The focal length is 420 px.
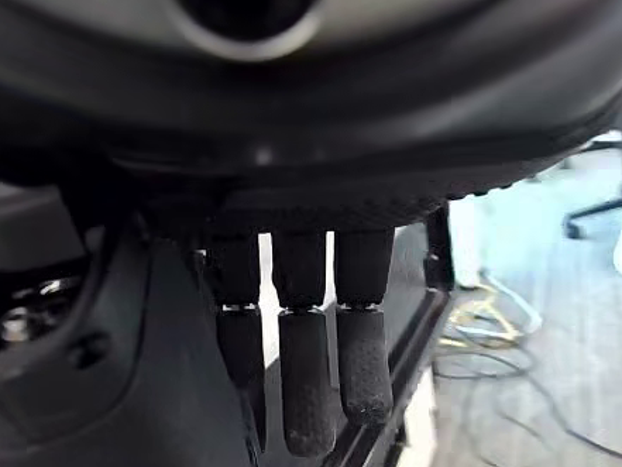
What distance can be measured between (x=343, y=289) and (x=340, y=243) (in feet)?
0.06

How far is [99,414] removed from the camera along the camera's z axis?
0.175ft

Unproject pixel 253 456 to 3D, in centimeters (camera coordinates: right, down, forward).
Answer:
(-1.5, 5.7, 10.5)

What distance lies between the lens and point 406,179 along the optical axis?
0.07 meters

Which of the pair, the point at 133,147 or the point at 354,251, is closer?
the point at 133,147

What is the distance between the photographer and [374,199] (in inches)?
2.89

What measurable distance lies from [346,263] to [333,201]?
65 mm

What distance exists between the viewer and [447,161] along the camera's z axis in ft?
0.21

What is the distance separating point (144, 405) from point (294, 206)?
40 mm

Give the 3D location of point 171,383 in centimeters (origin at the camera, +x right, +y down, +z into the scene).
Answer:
(-2.3, 2.4, 6.5)

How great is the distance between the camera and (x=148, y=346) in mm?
62

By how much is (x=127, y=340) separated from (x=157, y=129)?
30 millimetres

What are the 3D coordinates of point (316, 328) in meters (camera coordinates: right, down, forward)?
(0.002, 0.031, 0.137)

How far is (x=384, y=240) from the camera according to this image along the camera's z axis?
0.13 meters

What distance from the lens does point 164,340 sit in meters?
0.07

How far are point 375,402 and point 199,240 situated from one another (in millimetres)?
81

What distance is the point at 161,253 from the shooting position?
70mm

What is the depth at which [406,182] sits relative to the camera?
68mm

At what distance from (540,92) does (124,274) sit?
0.199 ft

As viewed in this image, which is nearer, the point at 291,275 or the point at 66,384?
the point at 66,384
